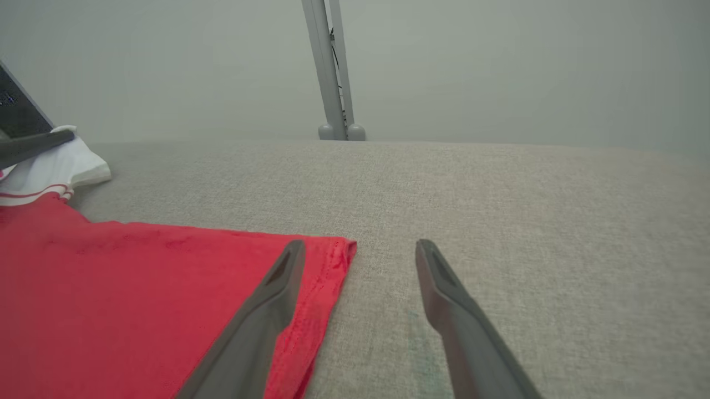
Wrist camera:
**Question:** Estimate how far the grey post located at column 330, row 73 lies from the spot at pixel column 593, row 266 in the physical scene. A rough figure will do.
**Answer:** ~0.56 m.

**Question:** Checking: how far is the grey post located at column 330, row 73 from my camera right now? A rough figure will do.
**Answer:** ~0.56 m.

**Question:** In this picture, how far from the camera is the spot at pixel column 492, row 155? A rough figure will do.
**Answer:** ~0.25 m.

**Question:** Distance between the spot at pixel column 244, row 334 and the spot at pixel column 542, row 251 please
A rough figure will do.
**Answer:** ~0.17 m.

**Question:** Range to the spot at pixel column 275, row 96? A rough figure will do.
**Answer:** ~0.62 m.

